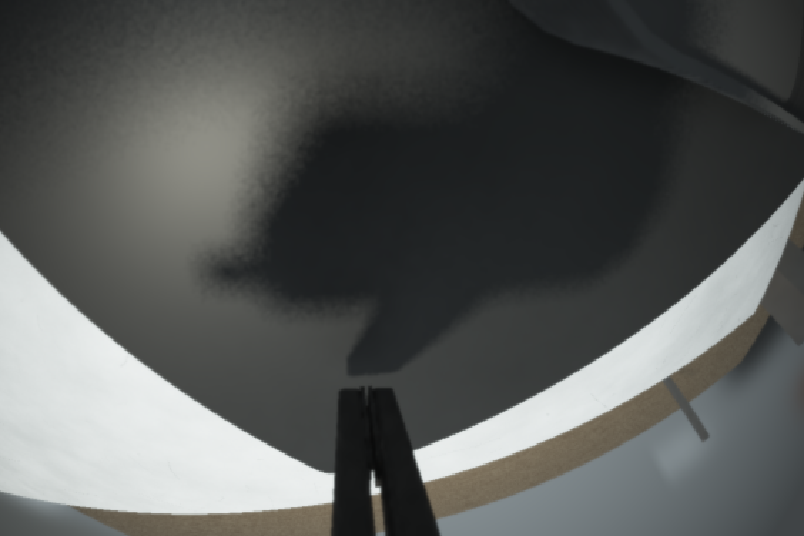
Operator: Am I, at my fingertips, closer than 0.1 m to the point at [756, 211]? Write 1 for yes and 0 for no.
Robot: 0
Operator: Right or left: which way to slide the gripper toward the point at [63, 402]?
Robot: Left, no doubt.
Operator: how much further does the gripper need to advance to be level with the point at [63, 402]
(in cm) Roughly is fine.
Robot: About 1 cm.
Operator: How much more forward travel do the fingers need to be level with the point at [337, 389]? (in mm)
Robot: Something like 14 mm.
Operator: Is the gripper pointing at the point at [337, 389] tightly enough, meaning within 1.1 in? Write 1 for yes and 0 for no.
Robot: 1
